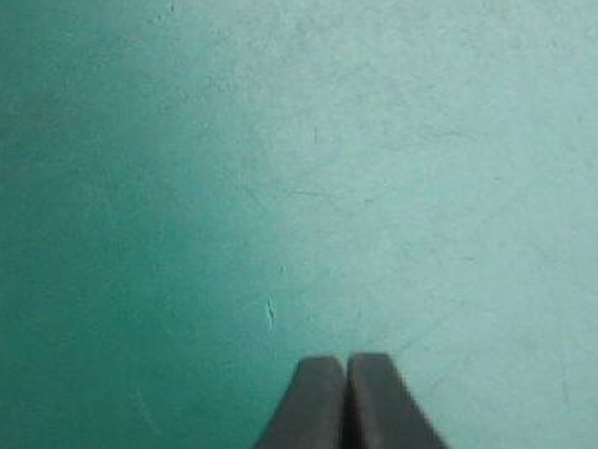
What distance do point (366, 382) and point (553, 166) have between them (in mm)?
219

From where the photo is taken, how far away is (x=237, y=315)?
298 millimetres

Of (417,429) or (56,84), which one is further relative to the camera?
(56,84)

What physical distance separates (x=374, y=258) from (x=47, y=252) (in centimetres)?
11.8

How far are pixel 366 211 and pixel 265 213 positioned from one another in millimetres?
37

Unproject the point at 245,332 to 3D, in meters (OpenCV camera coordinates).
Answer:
(-0.019, 0.038, 0.297)

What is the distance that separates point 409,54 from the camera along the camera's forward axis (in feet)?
1.034

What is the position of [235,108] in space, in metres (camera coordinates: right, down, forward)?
(-0.024, -0.044, 0.314)

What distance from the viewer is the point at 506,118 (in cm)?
30.8

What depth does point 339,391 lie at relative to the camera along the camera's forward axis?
104mm

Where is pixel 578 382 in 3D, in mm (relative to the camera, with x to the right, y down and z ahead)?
(97, 55, 287)

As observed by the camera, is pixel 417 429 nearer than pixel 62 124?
Yes

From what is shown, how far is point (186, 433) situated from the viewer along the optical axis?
0.291 m

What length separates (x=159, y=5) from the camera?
32.4 centimetres

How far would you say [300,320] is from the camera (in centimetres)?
29.6

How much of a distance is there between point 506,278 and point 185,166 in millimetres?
125

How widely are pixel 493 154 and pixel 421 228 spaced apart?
0.039m

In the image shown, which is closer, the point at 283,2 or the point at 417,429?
the point at 417,429

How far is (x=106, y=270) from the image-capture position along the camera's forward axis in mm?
304

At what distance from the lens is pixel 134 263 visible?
30.4 centimetres

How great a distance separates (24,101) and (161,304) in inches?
3.73
